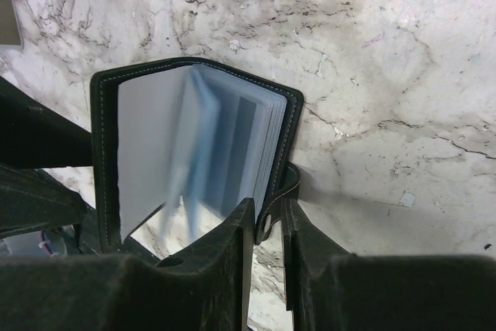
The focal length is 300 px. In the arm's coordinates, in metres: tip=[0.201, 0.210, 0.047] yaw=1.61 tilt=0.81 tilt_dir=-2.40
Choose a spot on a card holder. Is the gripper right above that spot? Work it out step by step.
Card holder: at (281, 181)
Where the gripper would land: (298, 187)
Gap right in the image ≈ -0.008 m
Gap up in the image ≈ 0.004 m
Image right, in the arm's axes = (cos(yaw), sin(yaw)) = (cos(1.61), sin(1.61)) = (-0.039, 0.999)
Image up, in the arm's axes = (-sin(yaw), cos(yaw)) = (-0.999, -0.039)
Move = gap right × image right + gap up × image up = -0.008 × (-0.039, 0.999) + 0.004 × (-0.999, -0.039) = (-0.004, -0.008) m
Goal = tip + move = (0.201, 0.210) + (-0.004, -0.008) = (0.197, 0.202) m
Distance to move = √((-0.004)² + (-0.008)²) = 0.009 m
Lined up (within 0.02 m)? 0.009 < 0.02, so yes
